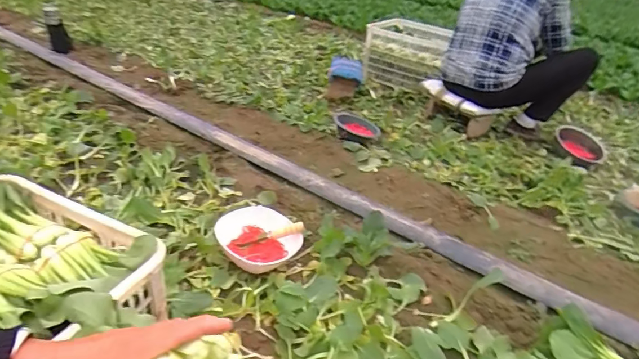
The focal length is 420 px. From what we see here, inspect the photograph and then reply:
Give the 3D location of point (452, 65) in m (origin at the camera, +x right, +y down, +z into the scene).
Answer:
(0.570, -0.490, 1.813)

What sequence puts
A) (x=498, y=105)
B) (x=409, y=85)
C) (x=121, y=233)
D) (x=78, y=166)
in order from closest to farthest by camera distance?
(x=121, y=233)
(x=78, y=166)
(x=498, y=105)
(x=409, y=85)

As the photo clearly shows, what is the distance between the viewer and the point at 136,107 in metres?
1.782

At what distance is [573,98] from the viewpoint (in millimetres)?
2321

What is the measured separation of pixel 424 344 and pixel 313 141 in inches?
37.64

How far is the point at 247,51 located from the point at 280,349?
2.027 metres

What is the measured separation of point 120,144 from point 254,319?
2.699 ft

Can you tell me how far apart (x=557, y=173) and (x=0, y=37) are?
2649mm

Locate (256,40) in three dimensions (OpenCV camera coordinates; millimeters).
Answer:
(-415, -910, 2768)

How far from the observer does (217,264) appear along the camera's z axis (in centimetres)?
103.1

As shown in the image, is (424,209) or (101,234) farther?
(424,209)

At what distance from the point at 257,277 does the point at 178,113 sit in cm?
97.5

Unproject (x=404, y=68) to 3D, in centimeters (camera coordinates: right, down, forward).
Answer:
(44.8, -58.1, 221.8)

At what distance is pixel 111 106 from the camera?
5.563ft

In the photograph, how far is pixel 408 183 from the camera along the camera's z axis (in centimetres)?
147.3

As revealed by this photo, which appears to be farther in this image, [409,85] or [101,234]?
[409,85]

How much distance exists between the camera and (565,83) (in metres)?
1.733

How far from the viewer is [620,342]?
3.144 ft

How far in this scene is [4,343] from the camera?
332 millimetres

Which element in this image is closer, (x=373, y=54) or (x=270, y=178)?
(x=270, y=178)

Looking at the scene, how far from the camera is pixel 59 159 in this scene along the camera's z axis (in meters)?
1.334

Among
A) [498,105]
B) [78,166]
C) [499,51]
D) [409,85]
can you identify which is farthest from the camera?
[409,85]

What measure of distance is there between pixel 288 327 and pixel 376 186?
681 mm
